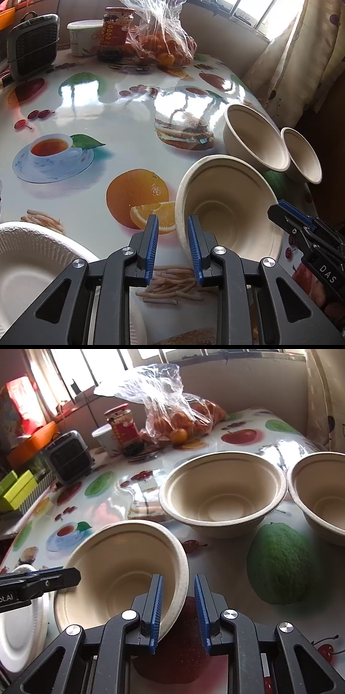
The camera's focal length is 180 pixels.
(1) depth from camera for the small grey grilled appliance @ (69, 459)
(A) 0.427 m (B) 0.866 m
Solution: A
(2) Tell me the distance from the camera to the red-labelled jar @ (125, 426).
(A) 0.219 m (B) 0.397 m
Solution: B
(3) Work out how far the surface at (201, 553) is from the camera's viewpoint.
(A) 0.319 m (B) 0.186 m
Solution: B
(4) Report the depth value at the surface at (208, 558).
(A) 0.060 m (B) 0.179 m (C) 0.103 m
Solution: B
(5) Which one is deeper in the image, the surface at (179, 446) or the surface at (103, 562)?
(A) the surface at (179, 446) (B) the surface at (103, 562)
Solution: A
